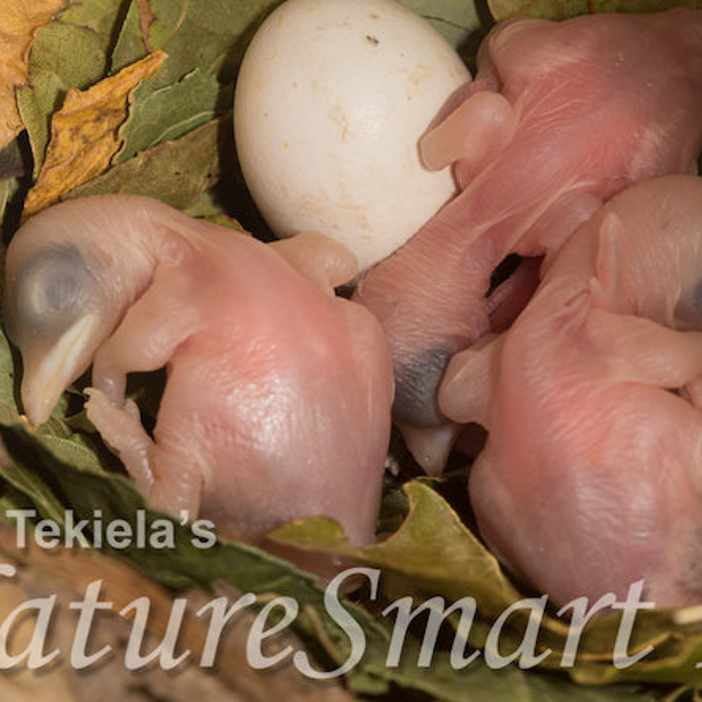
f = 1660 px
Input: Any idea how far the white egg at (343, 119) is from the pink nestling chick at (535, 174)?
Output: 1.7 centimeters
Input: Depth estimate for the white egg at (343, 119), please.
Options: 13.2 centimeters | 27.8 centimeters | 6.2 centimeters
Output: 13.2 centimeters
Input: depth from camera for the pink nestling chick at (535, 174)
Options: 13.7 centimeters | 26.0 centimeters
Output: 13.7 centimeters
